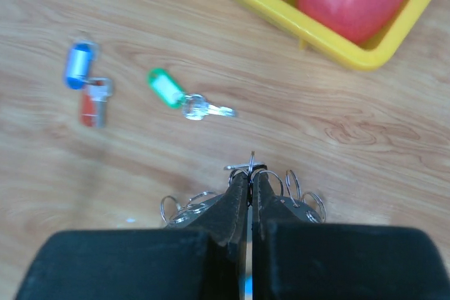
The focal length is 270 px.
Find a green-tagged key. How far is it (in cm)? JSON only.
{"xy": [167, 87], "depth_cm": 26.6}
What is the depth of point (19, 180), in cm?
29.2
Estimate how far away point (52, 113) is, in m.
0.287
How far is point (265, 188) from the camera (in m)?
0.118
